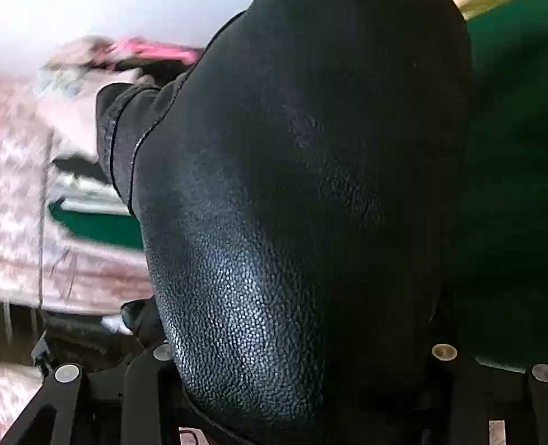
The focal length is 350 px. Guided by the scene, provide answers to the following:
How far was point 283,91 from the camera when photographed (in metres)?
0.079

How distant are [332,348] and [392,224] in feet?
0.101

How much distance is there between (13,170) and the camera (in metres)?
1.730

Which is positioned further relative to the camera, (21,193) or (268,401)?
(21,193)

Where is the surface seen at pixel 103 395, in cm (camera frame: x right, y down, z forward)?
(-4.8, 4.9, 7.7)

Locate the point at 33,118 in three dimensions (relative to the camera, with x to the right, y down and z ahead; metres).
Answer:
(-1.562, -0.611, 1.718)

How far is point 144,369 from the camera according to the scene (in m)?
0.083

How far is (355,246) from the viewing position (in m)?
0.073

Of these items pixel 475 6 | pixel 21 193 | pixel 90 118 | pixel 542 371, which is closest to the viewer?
pixel 542 371

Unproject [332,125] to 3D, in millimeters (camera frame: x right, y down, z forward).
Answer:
(13, -22, 76)

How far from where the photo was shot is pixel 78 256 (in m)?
1.866

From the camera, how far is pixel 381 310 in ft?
0.239

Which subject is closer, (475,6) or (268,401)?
(268,401)

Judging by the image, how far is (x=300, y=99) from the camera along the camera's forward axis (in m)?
0.077

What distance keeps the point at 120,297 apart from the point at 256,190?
2155mm

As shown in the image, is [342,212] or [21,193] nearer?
[342,212]

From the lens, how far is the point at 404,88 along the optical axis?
75mm

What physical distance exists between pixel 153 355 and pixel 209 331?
0.025 m

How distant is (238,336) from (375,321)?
0.031 meters

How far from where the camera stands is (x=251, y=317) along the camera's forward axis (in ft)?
0.245

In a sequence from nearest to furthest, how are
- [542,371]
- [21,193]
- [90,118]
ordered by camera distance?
[542,371] < [90,118] < [21,193]

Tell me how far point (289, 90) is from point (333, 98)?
0.036 feet

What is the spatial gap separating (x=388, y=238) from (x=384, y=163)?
0.057ft
